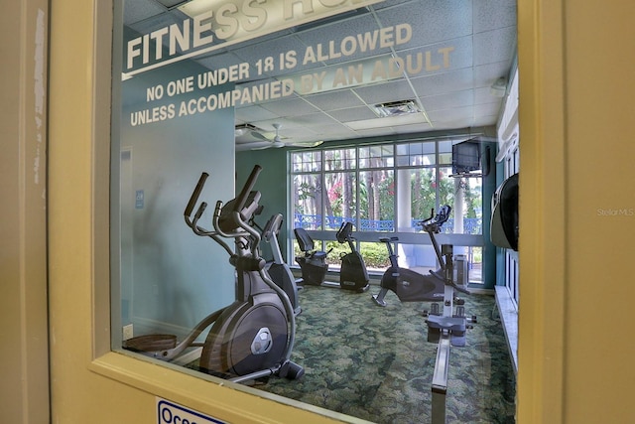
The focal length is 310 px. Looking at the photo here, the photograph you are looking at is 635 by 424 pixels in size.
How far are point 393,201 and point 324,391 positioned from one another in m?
2.03

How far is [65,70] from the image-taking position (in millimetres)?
1006

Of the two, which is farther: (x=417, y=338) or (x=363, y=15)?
(x=417, y=338)

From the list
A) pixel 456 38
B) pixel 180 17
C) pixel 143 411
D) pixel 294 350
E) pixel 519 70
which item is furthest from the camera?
pixel 294 350

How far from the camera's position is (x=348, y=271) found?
4844 mm

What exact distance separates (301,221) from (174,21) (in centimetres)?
254

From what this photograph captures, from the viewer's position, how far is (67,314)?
100cm

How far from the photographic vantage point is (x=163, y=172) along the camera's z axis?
207 centimetres

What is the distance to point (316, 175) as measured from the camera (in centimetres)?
335

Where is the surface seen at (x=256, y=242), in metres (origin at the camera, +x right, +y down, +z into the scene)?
(-0.57, 0.29, 2.86)

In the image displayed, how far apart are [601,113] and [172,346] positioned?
179cm

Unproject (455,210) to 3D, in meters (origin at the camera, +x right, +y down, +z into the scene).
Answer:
(1.32, -0.02, 2.91)

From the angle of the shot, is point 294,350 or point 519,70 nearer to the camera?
point 519,70

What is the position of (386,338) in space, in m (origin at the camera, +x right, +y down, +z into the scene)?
(0.81, 1.48, 3.61)

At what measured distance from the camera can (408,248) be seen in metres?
4.43

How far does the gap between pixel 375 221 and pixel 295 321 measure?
1.56 m

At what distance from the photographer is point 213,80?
3.28 feet

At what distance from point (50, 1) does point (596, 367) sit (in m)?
1.74

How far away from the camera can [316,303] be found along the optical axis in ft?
14.0

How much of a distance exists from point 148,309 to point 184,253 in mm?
528

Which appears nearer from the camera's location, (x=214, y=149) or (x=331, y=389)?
(x=214, y=149)

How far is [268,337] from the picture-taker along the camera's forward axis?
2754 mm

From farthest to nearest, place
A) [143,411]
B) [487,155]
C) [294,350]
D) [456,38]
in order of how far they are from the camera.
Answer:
[294,350] → [456,38] → [487,155] → [143,411]
